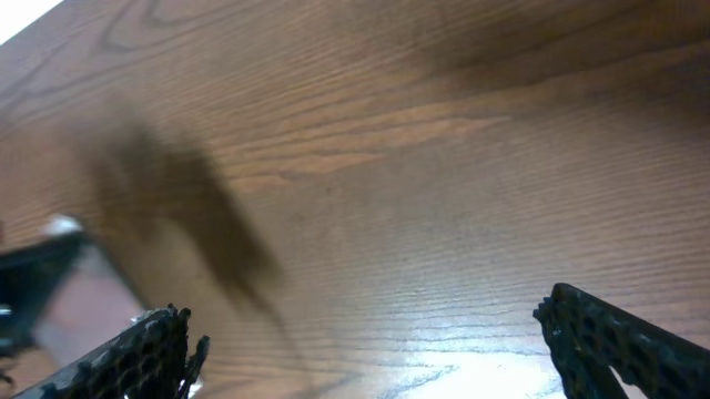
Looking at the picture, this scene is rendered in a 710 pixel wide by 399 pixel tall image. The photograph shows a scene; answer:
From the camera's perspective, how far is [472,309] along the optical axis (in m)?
0.275

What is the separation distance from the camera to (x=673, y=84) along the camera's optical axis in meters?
0.234

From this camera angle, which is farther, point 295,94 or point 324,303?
point 295,94

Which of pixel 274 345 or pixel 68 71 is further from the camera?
pixel 68 71

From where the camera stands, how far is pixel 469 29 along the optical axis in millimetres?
286

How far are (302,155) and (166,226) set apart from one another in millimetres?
188

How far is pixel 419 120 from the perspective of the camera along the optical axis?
299 millimetres

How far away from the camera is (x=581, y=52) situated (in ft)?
0.838

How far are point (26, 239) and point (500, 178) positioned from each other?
630 millimetres

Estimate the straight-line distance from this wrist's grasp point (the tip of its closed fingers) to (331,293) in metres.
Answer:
0.234

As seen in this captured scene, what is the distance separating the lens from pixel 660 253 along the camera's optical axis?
9.15 inches

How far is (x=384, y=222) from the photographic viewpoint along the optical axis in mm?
306

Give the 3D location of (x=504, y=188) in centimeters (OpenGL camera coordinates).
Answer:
(11.5, 0.7, -27.1)

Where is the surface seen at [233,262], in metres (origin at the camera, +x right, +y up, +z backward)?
(-0.120, -0.065, -0.366)

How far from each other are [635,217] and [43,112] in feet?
2.284

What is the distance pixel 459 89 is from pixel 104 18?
468 mm

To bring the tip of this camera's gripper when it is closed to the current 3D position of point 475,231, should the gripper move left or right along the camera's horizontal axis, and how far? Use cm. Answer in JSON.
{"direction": "right", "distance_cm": 9.5}

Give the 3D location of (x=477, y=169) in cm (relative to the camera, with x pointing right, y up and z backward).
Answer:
(9.8, 2.2, -27.9)

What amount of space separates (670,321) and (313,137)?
0.296 m

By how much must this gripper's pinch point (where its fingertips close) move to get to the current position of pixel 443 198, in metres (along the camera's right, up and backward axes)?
(0.073, 0.034, -0.193)

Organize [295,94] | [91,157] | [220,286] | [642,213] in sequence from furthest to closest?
[91,157], [220,286], [295,94], [642,213]

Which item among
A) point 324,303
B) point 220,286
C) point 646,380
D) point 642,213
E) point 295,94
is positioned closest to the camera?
point 646,380

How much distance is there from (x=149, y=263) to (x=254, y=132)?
0.202m

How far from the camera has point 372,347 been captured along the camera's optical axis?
12.00 inches

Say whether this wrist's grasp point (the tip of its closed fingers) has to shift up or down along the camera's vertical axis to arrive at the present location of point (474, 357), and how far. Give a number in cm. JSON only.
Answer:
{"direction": "down", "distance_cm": 8.7}

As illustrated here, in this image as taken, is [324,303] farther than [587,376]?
Yes

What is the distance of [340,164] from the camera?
325 millimetres
